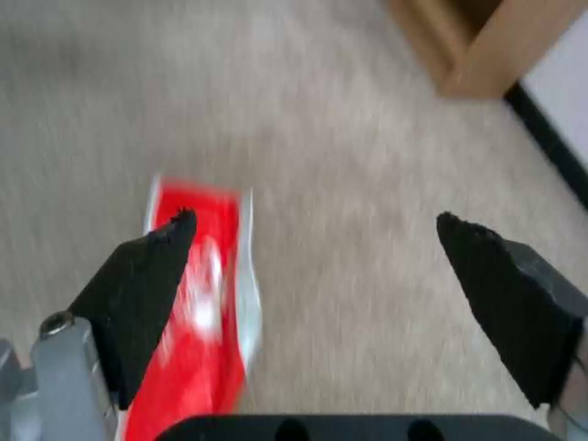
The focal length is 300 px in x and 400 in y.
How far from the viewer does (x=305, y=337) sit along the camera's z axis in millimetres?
260

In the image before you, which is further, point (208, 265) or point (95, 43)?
point (95, 43)

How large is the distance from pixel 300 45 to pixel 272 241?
27.1cm

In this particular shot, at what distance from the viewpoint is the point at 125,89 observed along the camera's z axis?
0.931 ft

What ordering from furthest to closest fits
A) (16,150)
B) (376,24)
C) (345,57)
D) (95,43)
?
(376,24) > (345,57) > (95,43) > (16,150)

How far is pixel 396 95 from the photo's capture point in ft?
1.696

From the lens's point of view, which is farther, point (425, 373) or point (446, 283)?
point (446, 283)

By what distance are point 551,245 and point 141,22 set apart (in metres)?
0.700

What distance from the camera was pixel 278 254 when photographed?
0.283 meters

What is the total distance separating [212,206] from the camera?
0.749ft

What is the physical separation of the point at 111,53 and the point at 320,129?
0.779 ft

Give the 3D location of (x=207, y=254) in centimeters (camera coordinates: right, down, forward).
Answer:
(-5.9, 1.7, 20.2)

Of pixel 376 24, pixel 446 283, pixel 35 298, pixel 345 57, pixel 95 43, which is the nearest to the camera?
pixel 35 298

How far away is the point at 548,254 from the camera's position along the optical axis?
0.519 meters

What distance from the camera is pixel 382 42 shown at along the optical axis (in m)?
0.582

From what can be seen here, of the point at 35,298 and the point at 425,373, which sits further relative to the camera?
the point at 425,373

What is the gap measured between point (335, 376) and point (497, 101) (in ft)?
2.473

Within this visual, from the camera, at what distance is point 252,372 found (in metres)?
0.229

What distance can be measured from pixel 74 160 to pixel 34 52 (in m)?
0.093

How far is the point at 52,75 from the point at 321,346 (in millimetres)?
295

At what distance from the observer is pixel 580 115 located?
68.2 cm

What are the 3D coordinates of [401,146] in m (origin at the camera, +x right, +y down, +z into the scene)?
(0.164, -0.087, 0.456)

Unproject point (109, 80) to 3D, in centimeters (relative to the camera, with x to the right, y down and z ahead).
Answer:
(-17.5, -10.0, 28.0)
